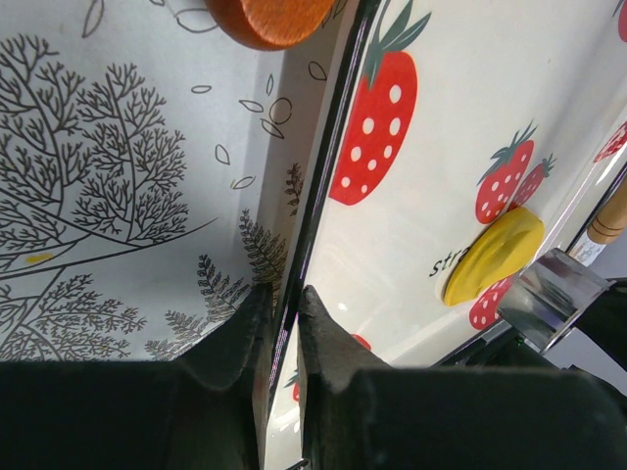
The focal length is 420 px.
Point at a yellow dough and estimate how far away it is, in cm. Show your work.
Location: (504, 250)
Edges: (448, 304), (536, 216)
Size in pixels = √((536 − 448)² + (304 − 216)²) = 124 px
True size ≈ 8.6 cm
Depth = focal length × true size / size in pixels = 420 × 8.6 / 124 = 29.1 cm
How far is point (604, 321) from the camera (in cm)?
25.2
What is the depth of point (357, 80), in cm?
11.5
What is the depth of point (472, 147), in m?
0.18
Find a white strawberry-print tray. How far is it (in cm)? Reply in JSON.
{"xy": [512, 95], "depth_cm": 17.8}
